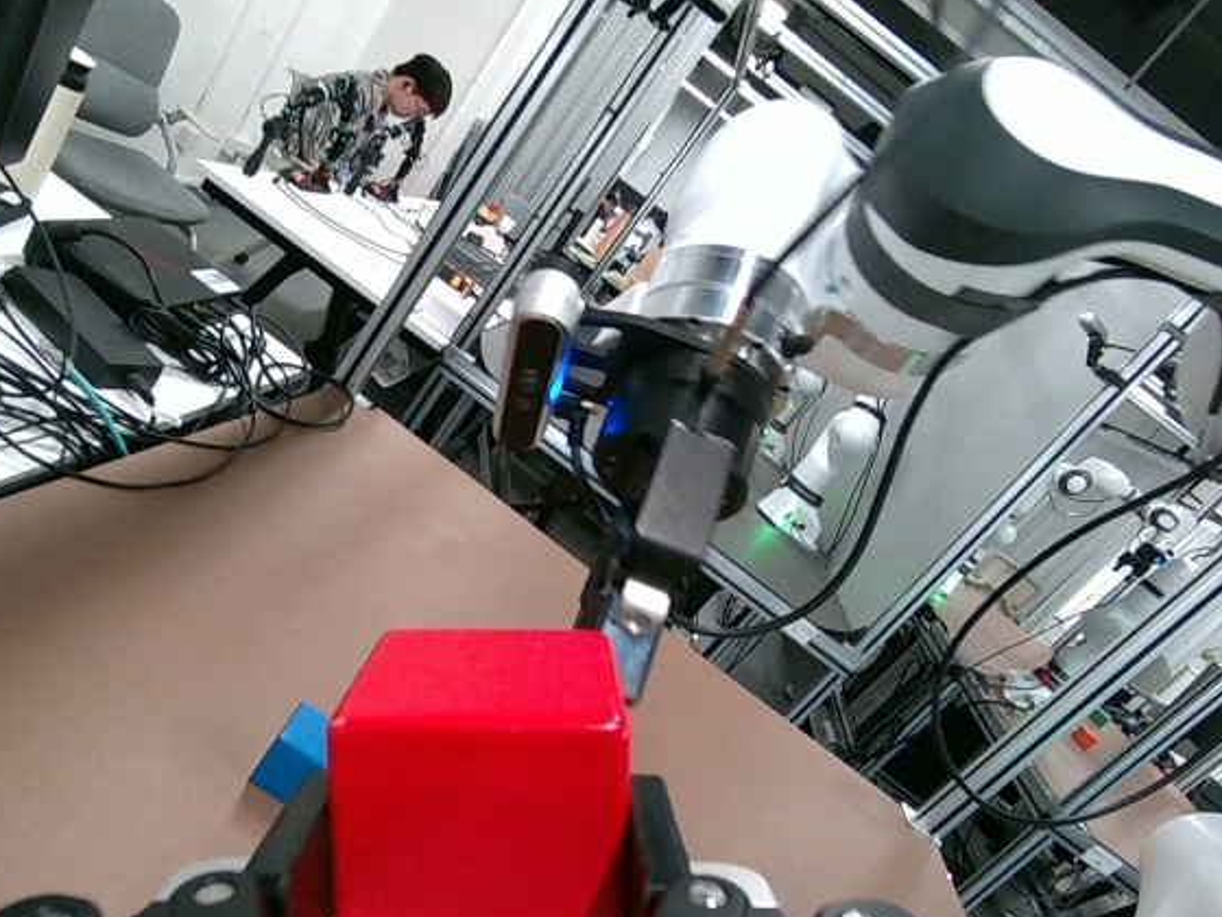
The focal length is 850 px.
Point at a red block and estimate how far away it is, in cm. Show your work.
Pixel: (476, 741)
Opposite edges: (332, 808), (629, 808)
Apparent size = 629 - 332 = 297 px
Actual size ~ 5.0 cm
Depth = focal length * actual size / apparent size = 850 * 5.0 / 297 = 14.3 cm
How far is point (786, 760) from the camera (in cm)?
124.3
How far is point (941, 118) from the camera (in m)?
0.361
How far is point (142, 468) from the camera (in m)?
0.852
